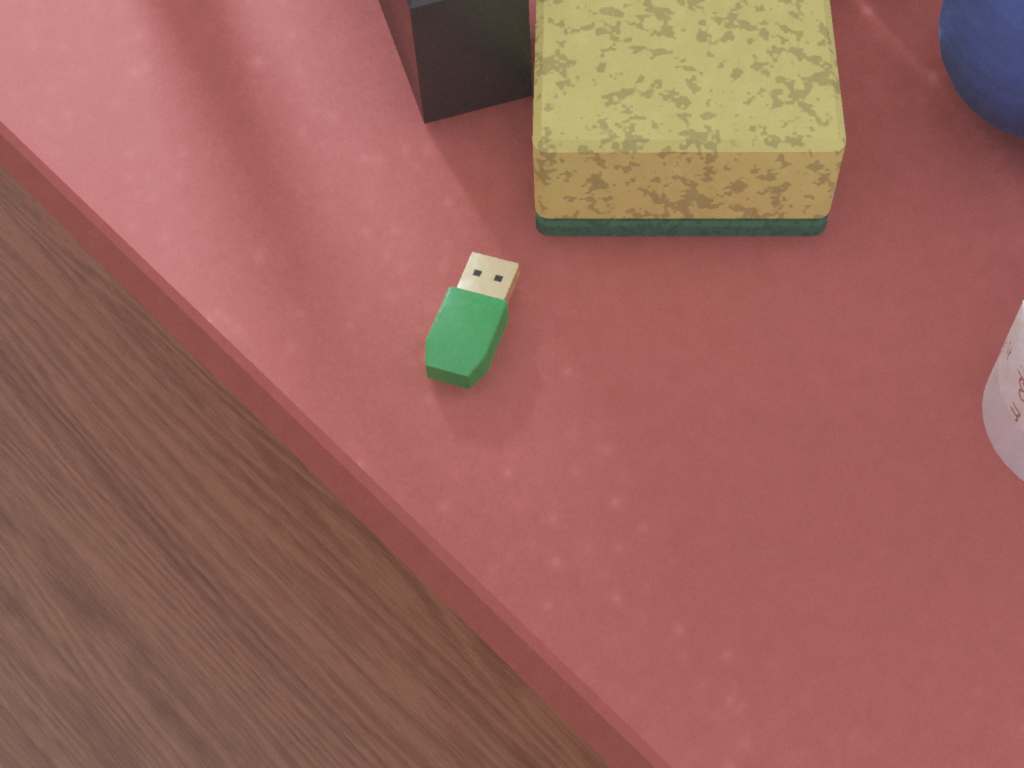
Q: From the camera's point of view, is the plug at x=471, y=322 more than 20cm away?
A: Yes.
Q: How far is the surface at x=933, y=462 from me, looking through this camera in centimeters? Number only.
A: 32.4
Q: Depth to the surface at x=236, y=289, please. (Unit: centimeters) Number only.
A: 35.6
Q: For this image, determine the depth of the surface at x=78, y=553. (Unit: centimeters) Number only.
A: 102.0
Q: Camera-to-surface at x=822, y=168 range in centimeters? Number only.
A: 33.5
Q: Compute the depth of the surface at x=566, y=57 in camera coordinates. (Unit: centimeters) Number only.
A: 34.5
